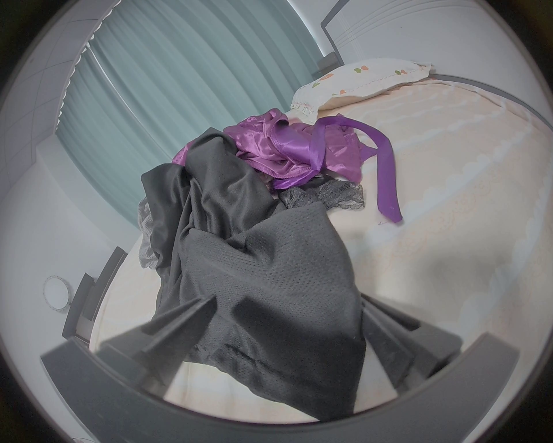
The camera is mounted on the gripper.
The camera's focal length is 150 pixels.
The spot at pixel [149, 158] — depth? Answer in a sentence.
The range from the camera to the spot at pixel [149, 158] is 1.249 meters.

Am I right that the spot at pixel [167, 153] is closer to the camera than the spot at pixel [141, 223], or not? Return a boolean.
False

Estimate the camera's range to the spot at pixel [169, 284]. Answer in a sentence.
From the look of it, the spot at pixel [169, 284] is 0.152 meters from the camera.

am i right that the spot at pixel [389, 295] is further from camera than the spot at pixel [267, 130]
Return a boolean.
False

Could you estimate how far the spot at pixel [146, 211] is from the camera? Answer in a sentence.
From where the picture was taken, the spot at pixel [146, 211] is about 0.235 meters away.

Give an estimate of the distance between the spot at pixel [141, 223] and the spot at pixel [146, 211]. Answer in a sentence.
The direct distance between the spot at pixel [141, 223] and the spot at pixel [146, 211] works out to 0.026 meters.

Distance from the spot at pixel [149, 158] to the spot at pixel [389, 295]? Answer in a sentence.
A straight line from the spot at pixel [389, 295] to the spot at pixel [149, 158] would be 2.014 meters long.

